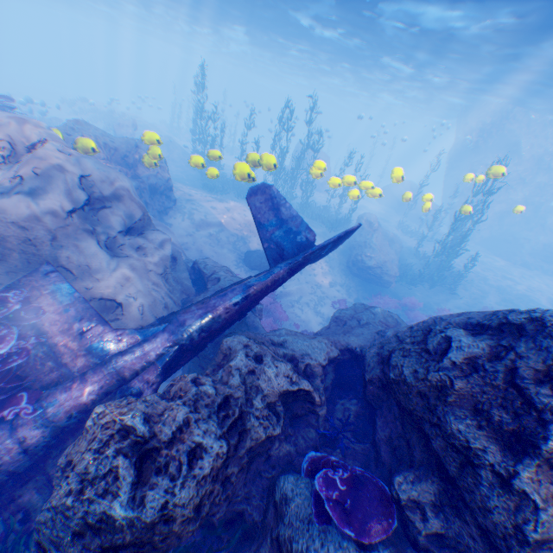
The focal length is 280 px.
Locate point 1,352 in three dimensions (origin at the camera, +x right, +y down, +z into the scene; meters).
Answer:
(-4.34, 1.20, 4.36)

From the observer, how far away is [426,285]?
20.1 m

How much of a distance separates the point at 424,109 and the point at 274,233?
44794mm

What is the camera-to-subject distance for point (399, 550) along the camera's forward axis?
360 cm

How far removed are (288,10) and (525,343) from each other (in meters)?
25.4

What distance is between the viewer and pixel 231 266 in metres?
14.2

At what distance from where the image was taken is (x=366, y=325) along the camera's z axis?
7.38 m

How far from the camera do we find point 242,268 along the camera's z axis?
47.8 feet

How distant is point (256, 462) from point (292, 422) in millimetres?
917

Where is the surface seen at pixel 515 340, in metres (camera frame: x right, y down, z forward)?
(2.89, 0.77, 3.34)

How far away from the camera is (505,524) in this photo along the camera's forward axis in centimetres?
291

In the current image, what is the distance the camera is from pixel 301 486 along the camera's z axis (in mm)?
4141

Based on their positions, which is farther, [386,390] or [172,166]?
[172,166]

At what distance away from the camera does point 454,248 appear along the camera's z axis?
1823 centimetres

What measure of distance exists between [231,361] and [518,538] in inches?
152

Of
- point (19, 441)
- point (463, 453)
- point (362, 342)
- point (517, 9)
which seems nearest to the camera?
point (463, 453)

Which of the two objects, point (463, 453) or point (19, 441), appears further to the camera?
point (19, 441)

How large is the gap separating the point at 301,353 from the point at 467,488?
2964mm

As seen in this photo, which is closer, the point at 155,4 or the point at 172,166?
the point at 172,166

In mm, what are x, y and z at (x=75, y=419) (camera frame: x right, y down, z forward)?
(-3420, 2434, 4707)

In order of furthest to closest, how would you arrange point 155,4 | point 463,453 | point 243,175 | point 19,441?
point 155,4, point 243,175, point 19,441, point 463,453

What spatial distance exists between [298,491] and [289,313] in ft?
32.3

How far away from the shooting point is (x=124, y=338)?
5160 millimetres
